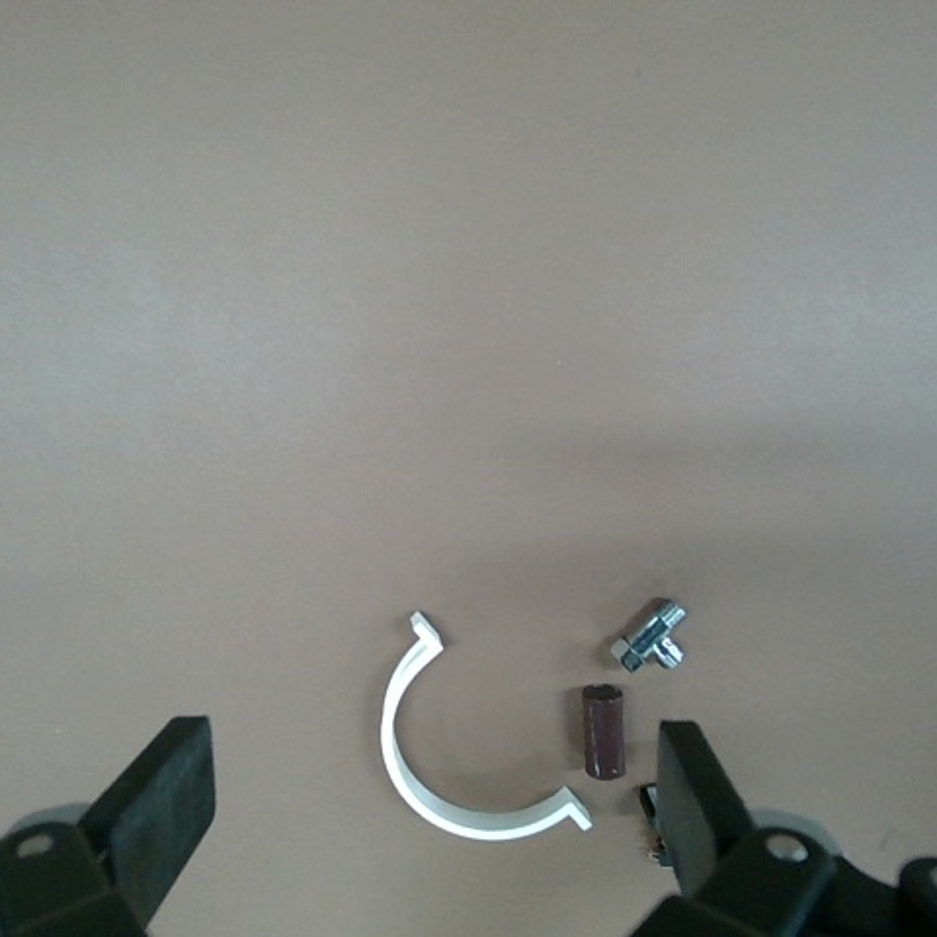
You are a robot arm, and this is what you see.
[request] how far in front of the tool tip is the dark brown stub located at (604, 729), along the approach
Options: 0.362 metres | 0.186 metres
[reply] 0.362 metres
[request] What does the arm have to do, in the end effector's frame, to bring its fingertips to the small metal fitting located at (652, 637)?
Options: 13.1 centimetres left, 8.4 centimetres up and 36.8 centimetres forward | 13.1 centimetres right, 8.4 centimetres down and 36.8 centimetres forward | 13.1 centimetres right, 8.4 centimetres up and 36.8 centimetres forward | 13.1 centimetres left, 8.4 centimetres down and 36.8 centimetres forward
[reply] 13.1 centimetres right, 8.4 centimetres down and 36.8 centimetres forward
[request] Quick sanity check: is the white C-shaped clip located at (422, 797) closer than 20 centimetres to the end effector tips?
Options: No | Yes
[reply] No
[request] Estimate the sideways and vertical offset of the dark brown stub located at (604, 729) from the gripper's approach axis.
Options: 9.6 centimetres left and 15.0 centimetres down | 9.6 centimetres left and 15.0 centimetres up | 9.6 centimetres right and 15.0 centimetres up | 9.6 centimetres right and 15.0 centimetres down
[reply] 9.6 centimetres right and 15.0 centimetres down
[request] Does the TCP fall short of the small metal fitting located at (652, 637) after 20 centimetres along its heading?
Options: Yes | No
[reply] Yes
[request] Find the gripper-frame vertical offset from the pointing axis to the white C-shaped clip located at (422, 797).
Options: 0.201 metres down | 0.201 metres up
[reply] 0.201 metres down
